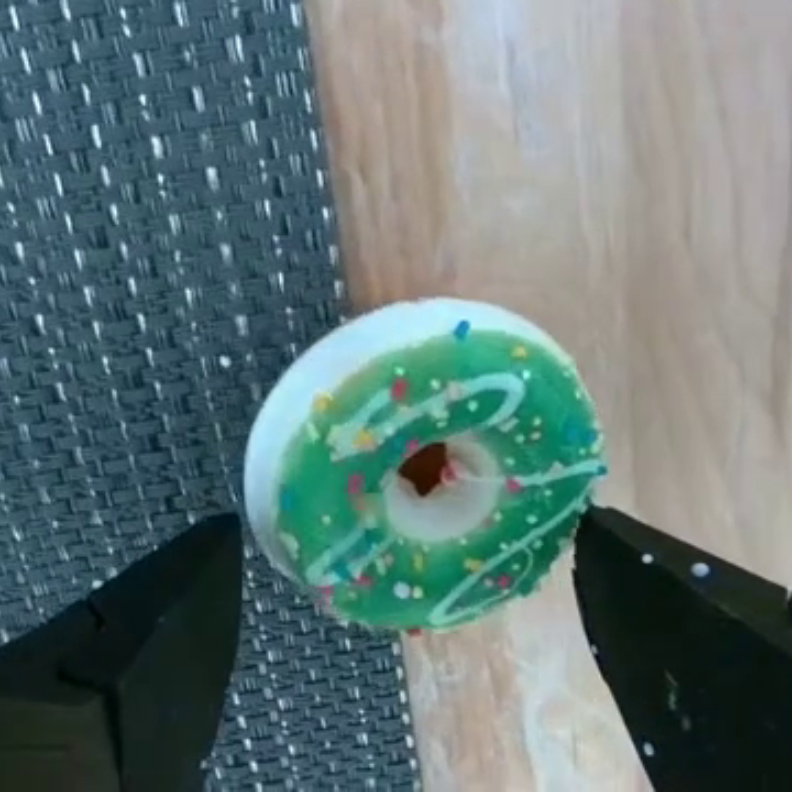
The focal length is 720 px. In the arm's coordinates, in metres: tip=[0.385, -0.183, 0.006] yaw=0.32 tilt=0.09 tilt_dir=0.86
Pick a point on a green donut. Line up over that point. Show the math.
Green donut: at (423, 460)
Going straight down, the gripper lands at: (402, 528)
Offset right in the image ≈ 0.001 m
Offset up in the image ≈ 0.013 m
Image right, in the arm's axes = (cos(yaw), sin(yaw)) = (cos(0.32), sin(0.32)) = (0.949, 0.315)
Image up, in the arm's axes = (-sin(yaw), cos(yaw)) = (-0.315, 0.949)
Move = offset right * image right + offset up * image up = 0.001 * (0.949, 0.315) + 0.013 * (-0.315, 0.949) = (-0.003, 0.013) m
Goal = tip + move = (0.385, -0.183) + (-0.003, 0.013) = (0.382, -0.170) m
Distance to move = sqrt((-0.003)^2 + 0.013^2) = 0.013 m
Already lined up (within 0.02 m)? 0.013 < 0.02, so yes
